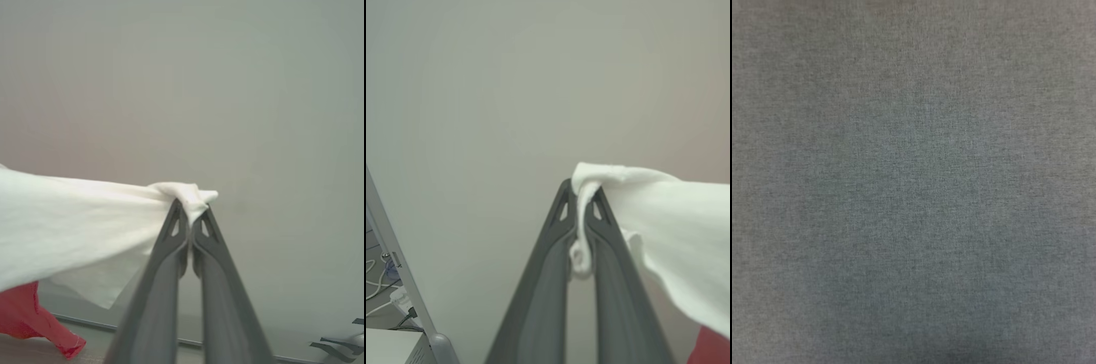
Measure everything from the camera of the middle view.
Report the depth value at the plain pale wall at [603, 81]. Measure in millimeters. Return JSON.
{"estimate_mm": 259}
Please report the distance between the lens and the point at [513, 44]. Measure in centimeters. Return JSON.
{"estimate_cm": 26.1}
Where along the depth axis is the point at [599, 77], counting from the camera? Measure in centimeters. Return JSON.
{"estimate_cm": 25.8}
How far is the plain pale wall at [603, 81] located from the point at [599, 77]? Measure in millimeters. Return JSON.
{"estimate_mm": 6}
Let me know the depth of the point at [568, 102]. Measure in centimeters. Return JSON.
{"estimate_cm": 27.6}
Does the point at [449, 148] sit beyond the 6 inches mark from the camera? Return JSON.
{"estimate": true}
